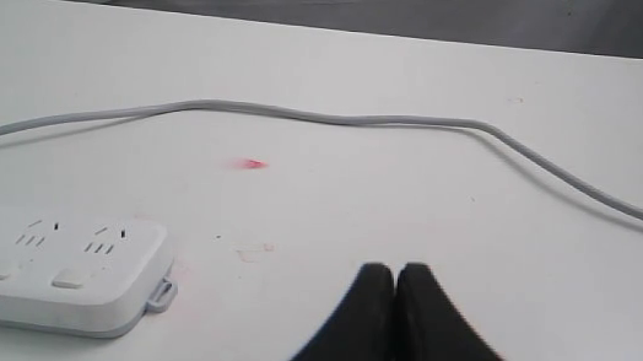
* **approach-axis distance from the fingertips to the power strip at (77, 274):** 192 mm.
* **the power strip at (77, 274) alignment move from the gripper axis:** Left 167 mm, down 95 mm.
